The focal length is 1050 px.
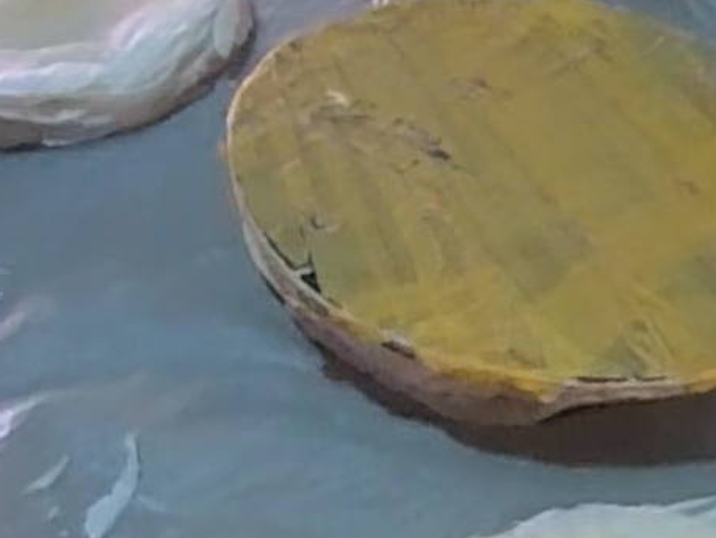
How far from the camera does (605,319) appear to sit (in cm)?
65.2

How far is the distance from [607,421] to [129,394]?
31.0cm

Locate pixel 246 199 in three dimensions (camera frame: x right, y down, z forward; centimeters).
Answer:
(-7.7, -4.7, 71.7)

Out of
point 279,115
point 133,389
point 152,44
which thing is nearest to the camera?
point 133,389

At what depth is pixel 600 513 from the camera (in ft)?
1.952

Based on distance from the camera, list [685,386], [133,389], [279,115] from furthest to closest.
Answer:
[279,115]
[133,389]
[685,386]

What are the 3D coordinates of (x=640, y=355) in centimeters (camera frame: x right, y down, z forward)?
(16.0, 4.9, 63.1)

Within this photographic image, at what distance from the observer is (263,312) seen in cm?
74.1

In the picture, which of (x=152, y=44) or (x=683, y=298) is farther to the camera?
(x=152, y=44)

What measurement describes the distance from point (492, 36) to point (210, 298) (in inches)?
12.59

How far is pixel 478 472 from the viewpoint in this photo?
658mm

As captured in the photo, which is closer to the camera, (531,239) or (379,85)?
(531,239)

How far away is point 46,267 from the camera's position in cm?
78.0

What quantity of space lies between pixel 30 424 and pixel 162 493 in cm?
10.0

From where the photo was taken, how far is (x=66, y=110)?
2.763 feet

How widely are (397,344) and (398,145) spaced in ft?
0.608

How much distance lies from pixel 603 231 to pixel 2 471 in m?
0.412

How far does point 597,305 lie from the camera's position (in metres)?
0.659

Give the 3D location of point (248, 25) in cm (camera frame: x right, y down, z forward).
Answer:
(-10.1, -22.4, 95.3)

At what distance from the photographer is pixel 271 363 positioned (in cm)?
71.2

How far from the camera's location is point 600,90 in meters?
0.821

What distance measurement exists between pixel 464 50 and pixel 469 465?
347 mm

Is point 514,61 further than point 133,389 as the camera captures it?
Yes
